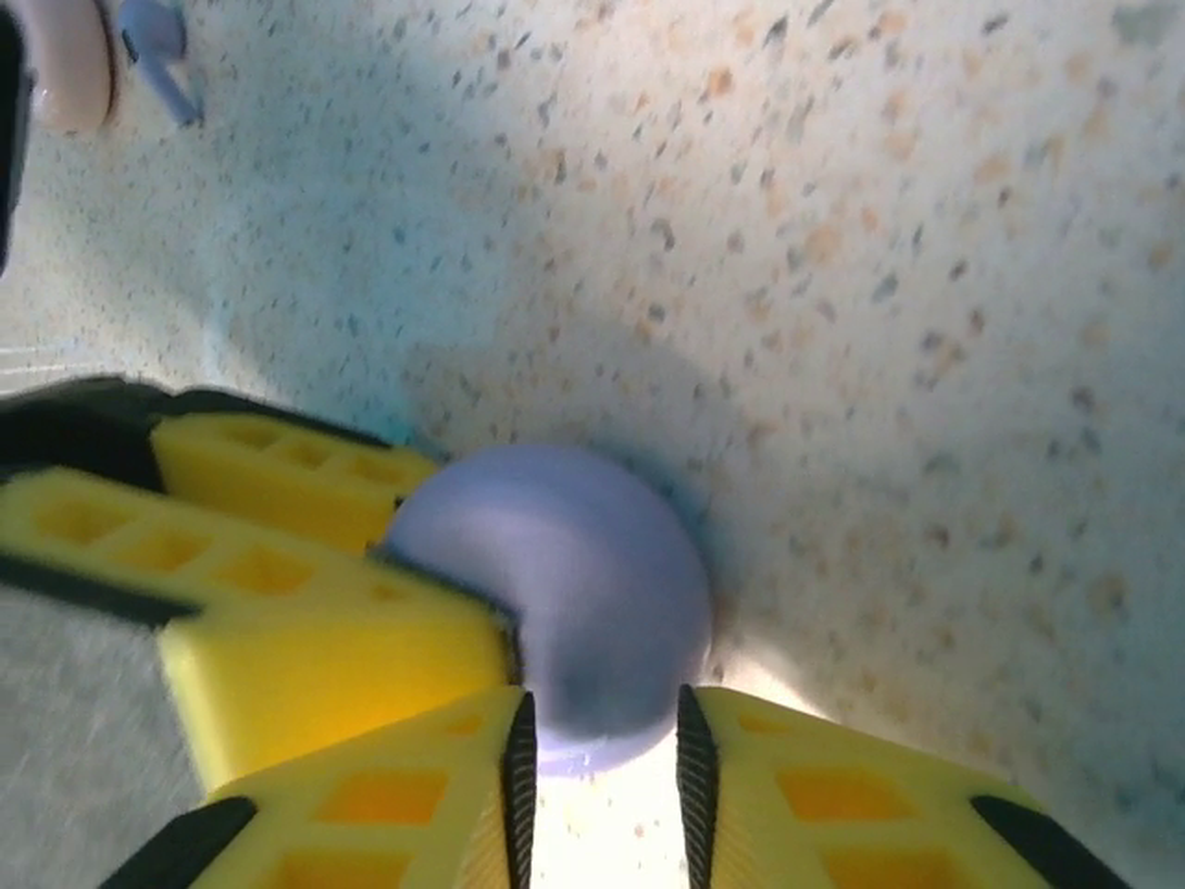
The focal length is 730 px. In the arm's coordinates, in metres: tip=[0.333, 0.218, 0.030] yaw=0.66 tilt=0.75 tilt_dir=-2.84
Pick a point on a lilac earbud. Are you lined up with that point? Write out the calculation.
Lilac earbud: pixel (150, 45)
Where the gripper would land if lowered vertically: (624, 709)
Error right in the image ~ -0.158 m
Error up in the image ~ 0.115 m
Image right, in the arm's axes = (cos(yaw), sin(yaw)) = (cos(0.66), sin(0.66)) = (0.790, 0.613)
Image up, in the arm's axes = (-sin(yaw), cos(yaw)) = (-0.613, 0.790)
Move = error right * image right + error up * image up = -0.158 * (0.790, 0.613) + 0.115 * (-0.613, 0.790) = (-0.195, -0.006) m
New position = tip + move = (0.333, 0.218) + (-0.195, -0.006) = (0.138, 0.212) m
Distance to move = sqrt((-0.195)**2 + (-0.006)**2) = 0.195 m
Lined up (within 0.02 m)? 0.195 >= 0.02, so no
